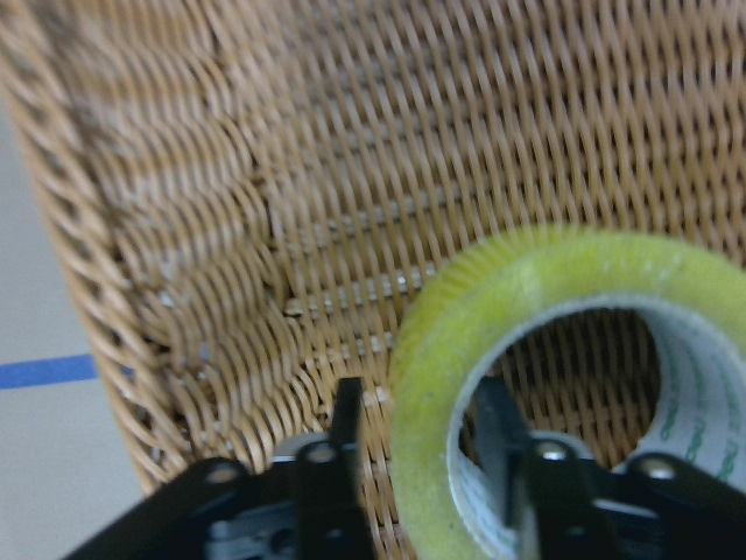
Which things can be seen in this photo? Woven basket, roll of tape, black gripper fingers, blue strip on a pale surface
Could you work out how far sideways the hand needs to shift to line up with the tape at x=558, y=274, in mm? Reply in plain English. To be in line with the tape at x=558, y=274, the fingertips should slide 31 mm right.
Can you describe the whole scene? A tan woven basket fills most of the view, with a yellowish roll of clear tape inside it whose white core has green printing. Two black gripper fingers reach in from the bottom, one on each side of the roll's near wall. Outside the basket on the left is a pale surface with a blue strip across it.
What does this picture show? A robot gripper is positioned over a yellowish roll of tape lying in a tan woven basket.
90 mm forward along the gripper axis — would that still leave it short of the basket at x=233, y=174? no
